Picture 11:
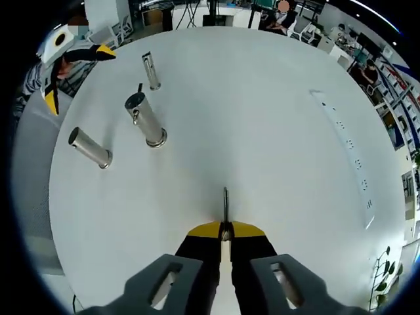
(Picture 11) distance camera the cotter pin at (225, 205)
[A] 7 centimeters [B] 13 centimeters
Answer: B
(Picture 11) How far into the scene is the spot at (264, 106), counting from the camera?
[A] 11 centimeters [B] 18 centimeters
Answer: B
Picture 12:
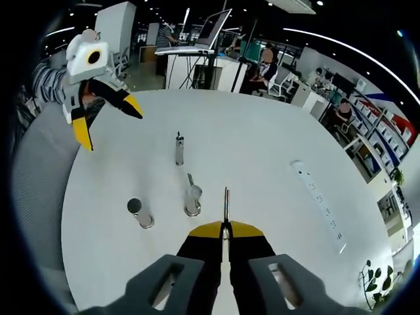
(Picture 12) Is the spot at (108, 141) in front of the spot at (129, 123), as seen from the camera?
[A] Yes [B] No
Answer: A
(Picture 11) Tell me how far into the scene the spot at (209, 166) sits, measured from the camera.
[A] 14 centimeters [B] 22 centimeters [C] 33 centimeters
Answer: A
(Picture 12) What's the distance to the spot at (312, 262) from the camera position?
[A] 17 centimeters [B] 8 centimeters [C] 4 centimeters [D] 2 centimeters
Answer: A
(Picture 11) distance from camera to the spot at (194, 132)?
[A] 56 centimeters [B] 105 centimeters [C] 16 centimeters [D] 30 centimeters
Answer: C
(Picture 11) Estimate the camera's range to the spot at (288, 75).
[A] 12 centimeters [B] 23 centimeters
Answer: B
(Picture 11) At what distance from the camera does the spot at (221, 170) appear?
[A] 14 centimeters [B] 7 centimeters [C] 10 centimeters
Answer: A
